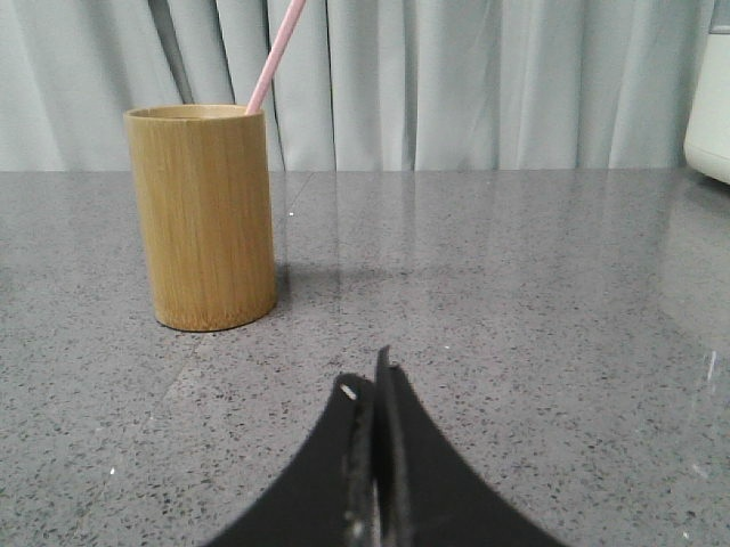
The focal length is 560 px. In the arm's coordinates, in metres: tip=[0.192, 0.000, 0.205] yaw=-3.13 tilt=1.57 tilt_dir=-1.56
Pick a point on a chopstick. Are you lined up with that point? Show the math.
Chopstick: pixel (276, 55)
Spot straight below the gripper: below the picture
Offset right in the picture ≈ -0.050 m
Offset up in the picture ≈ 0.252 m
Picture right, in the arm's axes = (cos(yaw), sin(yaw)) = (cos(-3.13), sin(-3.13)) = (-1.000, -0.012)
Picture up, in the arm's axes = (-sin(yaw), cos(yaw)) = (0.012, -1.000)
Move = offset right × picture right + offset up × picture up = -0.050 × (-1.000, -0.012) + 0.252 × (0.012, -1.000) = (0.053, -0.251) m
Target = tip + move = (0.192, 0.000) + (0.053, -0.251) = (0.245, -0.251) m
Length of the move = √(0.053² + (-0.251)²) = 0.257 m
Lined up (within 0.02 m)? 0.257 ≥ 0.02, so no
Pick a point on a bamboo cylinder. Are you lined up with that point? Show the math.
Bamboo cylinder: pixel (207, 218)
Spot straight below the gripper: below the picture
Offset right in the picture ≈ -0.095 m
Offset up in the picture ≈ 0.214 m
Picture right, in the arm's axes = (cos(yaw), sin(yaw)) = (cos(-3.13), sin(-3.13)) = (-1.000, -0.012)
Picture up, in the arm's axes = (-sin(yaw), cos(yaw)) = (0.012, -1.000)
Move = offset right × picture right + offset up × picture up = -0.095 × (-1.000, -0.012) + 0.214 × (0.012, -1.000) = (0.098, -0.213) m
Target = tip + move = (0.192, 0.000) + (0.098, -0.213) = (0.290, -0.213) m
Length of the move = √(0.098² + (-0.213)²) = 0.234 m
Lined up (within 0.02 m)? 0.234 ≥ 0.02, so no
